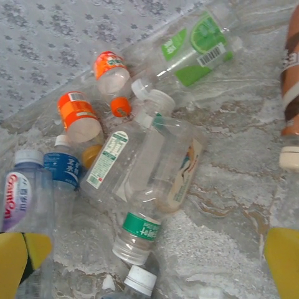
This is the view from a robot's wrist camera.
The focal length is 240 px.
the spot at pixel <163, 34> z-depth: 0.433 metres
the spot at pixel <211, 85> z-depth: 0.329 metres
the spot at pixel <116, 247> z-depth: 0.262 metres
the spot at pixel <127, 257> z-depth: 0.254 metres
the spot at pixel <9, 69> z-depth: 0.577 metres
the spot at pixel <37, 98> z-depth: 0.677 metres
